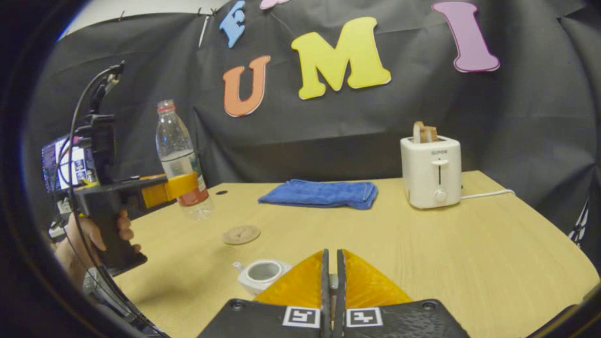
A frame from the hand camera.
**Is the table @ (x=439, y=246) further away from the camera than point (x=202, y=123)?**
No.

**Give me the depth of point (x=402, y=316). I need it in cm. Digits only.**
5.5

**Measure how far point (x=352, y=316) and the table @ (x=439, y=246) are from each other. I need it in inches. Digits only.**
12.5

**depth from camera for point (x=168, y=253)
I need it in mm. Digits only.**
400

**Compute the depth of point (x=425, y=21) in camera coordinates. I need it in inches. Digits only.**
19.3

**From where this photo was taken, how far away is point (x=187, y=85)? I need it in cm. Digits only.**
134.0

